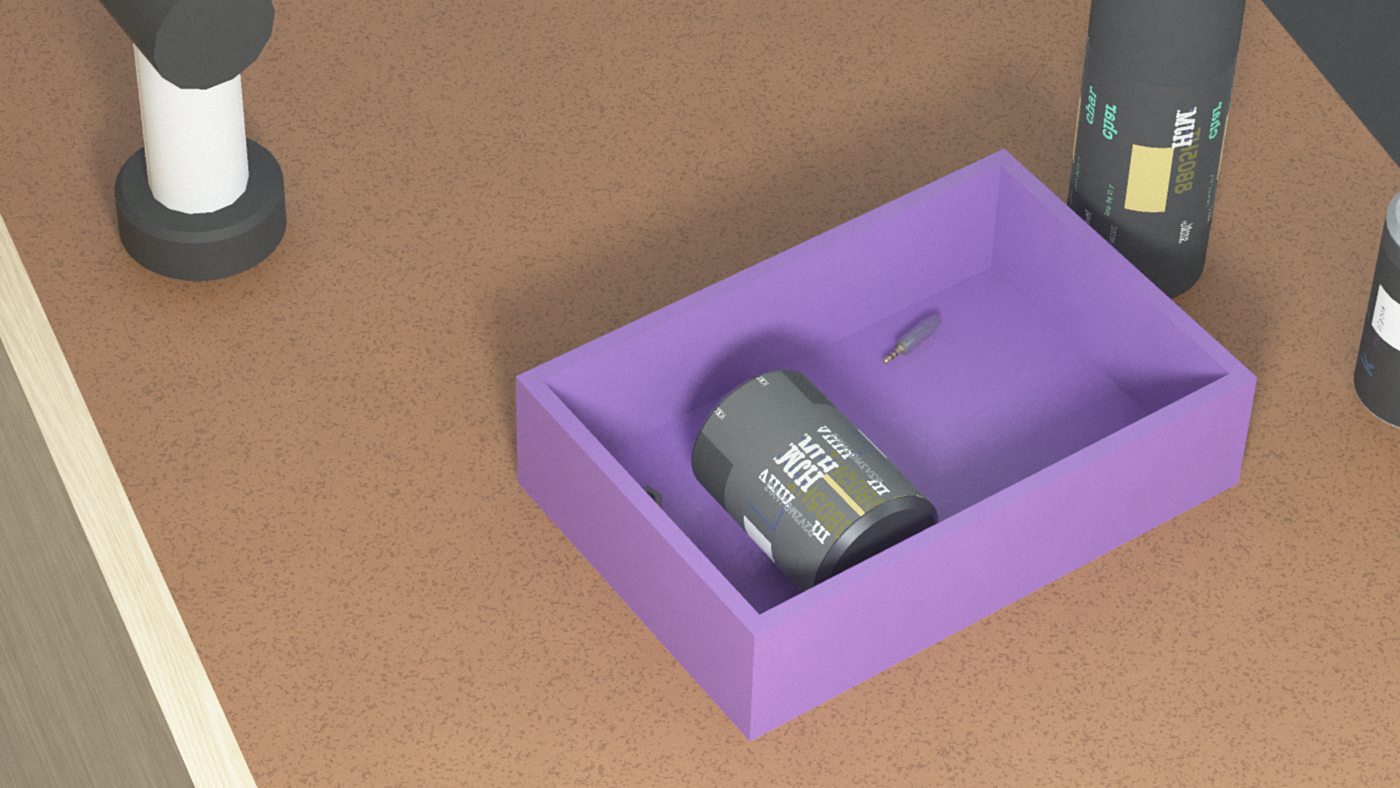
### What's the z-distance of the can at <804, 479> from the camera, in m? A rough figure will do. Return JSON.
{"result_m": 1.8}

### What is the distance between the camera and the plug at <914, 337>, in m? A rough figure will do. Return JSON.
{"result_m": 2.0}

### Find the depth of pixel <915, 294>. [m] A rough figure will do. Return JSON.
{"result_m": 2.0}

